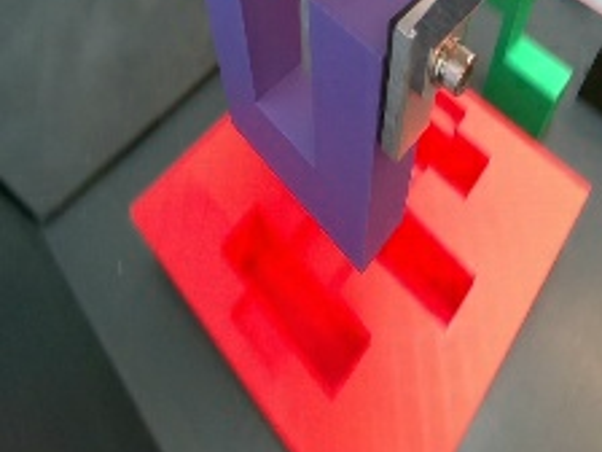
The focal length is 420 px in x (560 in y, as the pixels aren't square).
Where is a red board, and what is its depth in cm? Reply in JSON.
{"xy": [374, 380], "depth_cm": 24.0}
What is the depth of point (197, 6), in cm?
40.1
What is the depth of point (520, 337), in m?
0.303
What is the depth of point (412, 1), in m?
0.122
